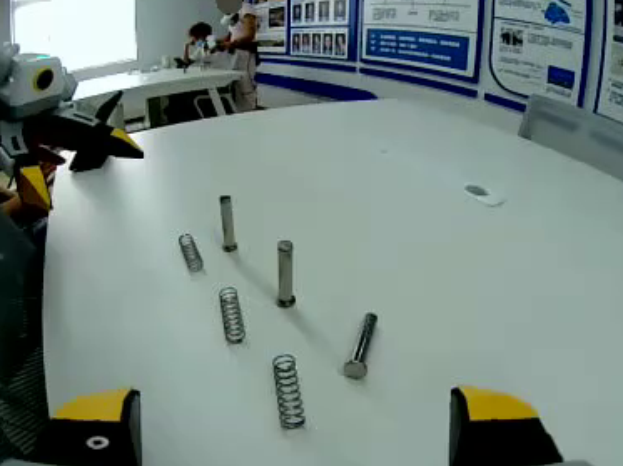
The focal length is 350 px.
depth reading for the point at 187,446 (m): 0.176
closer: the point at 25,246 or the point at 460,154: point at 25,246
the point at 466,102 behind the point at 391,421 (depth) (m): 1.985
